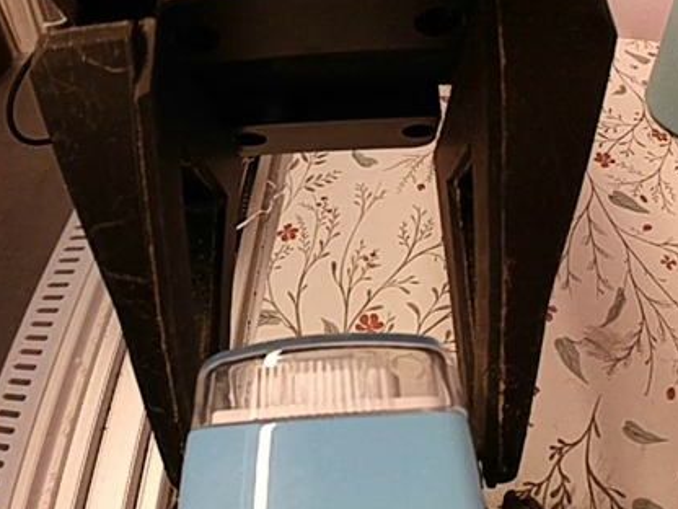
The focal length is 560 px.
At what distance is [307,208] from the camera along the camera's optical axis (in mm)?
387

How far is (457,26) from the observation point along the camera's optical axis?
86mm

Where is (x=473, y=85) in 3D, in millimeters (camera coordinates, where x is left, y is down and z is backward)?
(-21, -26, -82)

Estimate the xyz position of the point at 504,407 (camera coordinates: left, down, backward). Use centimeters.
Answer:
(-2.7, 2.5, -8.6)

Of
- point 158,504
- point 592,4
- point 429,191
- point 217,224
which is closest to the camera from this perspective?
point 592,4

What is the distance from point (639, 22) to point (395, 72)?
0.664m

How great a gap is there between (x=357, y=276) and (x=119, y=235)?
265 millimetres

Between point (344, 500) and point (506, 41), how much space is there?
65 mm

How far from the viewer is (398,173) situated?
0.406m

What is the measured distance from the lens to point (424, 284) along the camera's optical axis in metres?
0.333

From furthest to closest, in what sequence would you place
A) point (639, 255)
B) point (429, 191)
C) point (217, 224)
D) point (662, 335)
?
point (429, 191), point (639, 255), point (662, 335), point (217, 224)

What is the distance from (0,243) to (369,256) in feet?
0.954

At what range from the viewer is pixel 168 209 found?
8.3 centimetres

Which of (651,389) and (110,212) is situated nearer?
(110,212)

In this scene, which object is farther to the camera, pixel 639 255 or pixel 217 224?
pixel 639 255

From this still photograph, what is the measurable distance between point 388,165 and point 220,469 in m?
0.362

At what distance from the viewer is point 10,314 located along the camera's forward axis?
339 mm

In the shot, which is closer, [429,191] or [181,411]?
[181,411]

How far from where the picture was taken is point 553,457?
252 mm

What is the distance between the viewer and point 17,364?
1.016ft

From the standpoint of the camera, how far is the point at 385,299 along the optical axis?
0.328m

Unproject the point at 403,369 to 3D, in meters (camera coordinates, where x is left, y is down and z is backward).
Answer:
(-0.009, 0.016, -0.074)

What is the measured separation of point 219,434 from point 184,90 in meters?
0.058
